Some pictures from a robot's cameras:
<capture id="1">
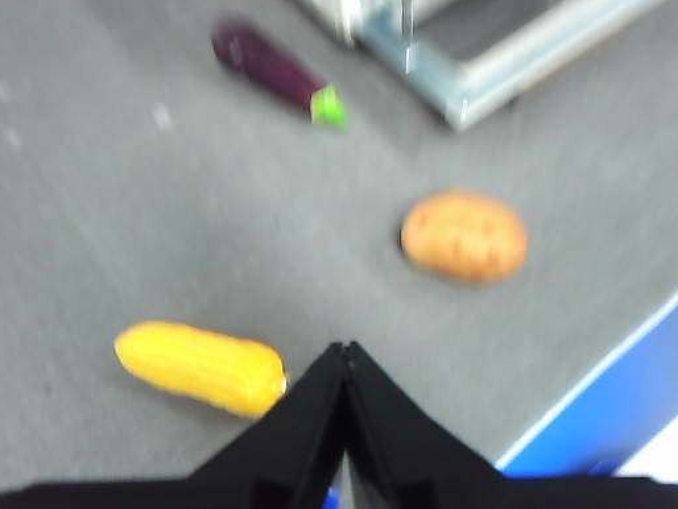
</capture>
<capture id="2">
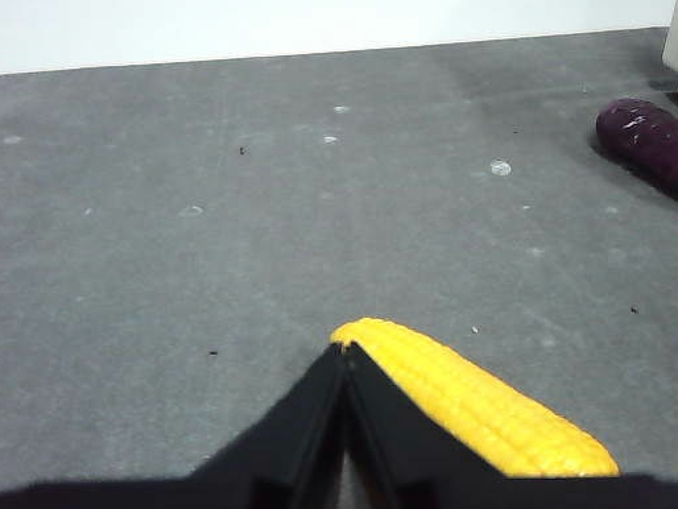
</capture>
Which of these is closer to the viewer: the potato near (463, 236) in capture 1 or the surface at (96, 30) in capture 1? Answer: the potato near (463, 236) in capture 1
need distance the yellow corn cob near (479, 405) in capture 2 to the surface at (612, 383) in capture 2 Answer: 3.8 inches
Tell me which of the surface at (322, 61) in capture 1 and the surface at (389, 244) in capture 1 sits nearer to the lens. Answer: the surface at (389, 244) in capture 1
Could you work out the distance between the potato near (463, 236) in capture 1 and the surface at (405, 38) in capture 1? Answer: 8.2 inches
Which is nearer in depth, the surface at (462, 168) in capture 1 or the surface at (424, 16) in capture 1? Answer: the surface at (462, 168) in capture 1
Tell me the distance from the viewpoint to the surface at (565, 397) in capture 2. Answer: 10.6 inches
